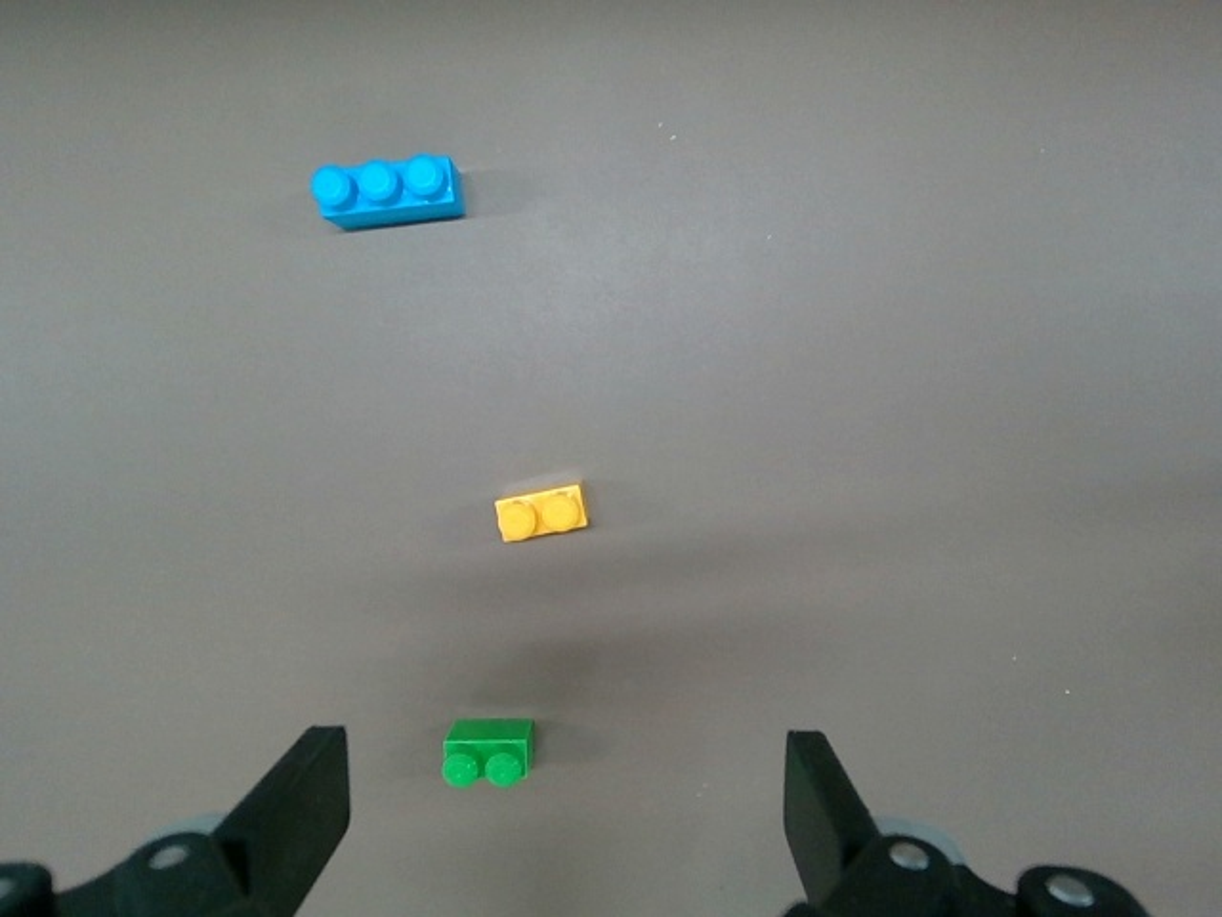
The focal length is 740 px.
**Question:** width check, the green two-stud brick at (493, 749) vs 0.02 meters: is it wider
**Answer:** yes

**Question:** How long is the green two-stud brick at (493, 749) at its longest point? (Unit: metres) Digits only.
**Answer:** 0.066

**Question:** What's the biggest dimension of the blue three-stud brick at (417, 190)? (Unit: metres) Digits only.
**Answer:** 0.099

